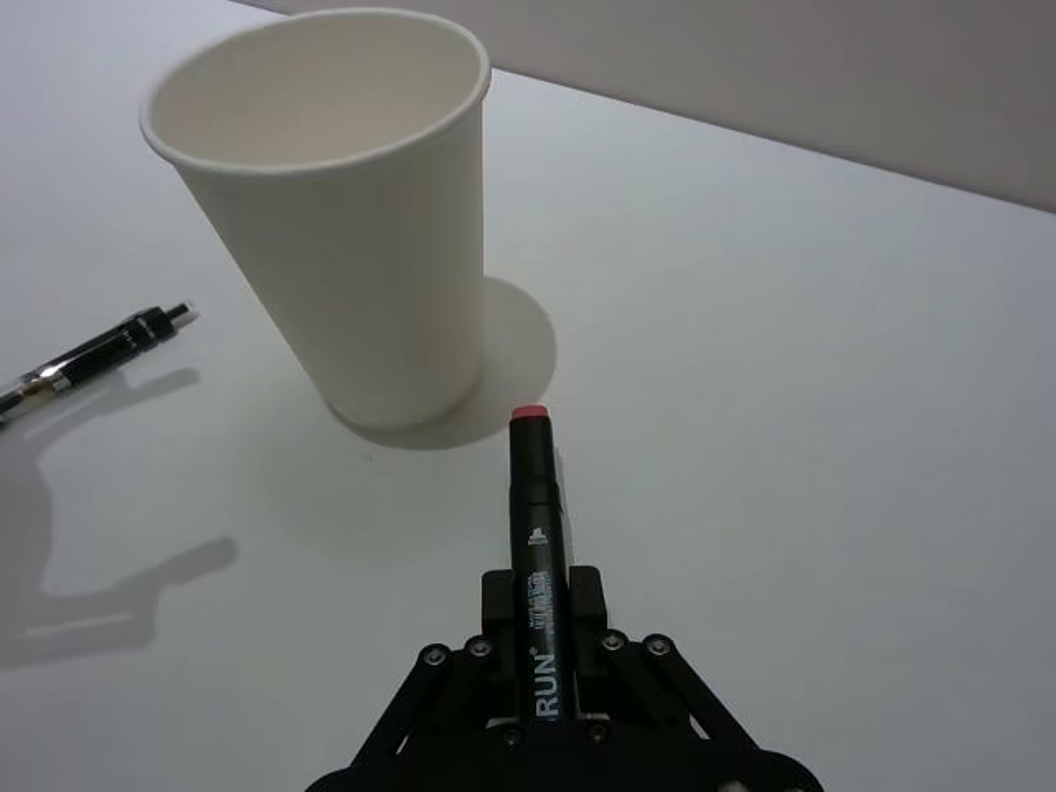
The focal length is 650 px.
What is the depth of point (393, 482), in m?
0.235
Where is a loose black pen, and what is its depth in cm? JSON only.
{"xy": [99, 353], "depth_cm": 26.0}
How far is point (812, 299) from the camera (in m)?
0.281
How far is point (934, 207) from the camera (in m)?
0.312
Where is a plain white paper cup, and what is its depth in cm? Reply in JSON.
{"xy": [365, 248], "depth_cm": 17.7}
